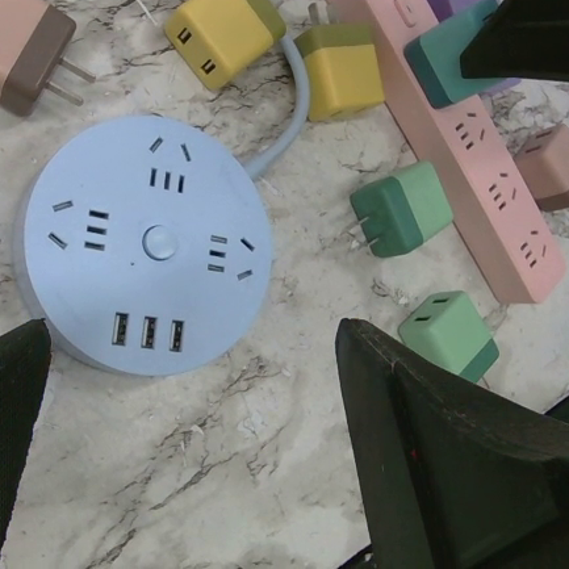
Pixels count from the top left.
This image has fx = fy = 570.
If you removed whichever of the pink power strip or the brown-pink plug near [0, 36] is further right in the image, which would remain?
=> The brown-pink plug.
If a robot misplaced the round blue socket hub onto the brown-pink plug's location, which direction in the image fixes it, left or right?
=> Right.
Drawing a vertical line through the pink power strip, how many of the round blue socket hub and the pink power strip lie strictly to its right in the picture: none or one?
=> None.
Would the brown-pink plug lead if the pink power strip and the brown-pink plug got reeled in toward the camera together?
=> Yes.
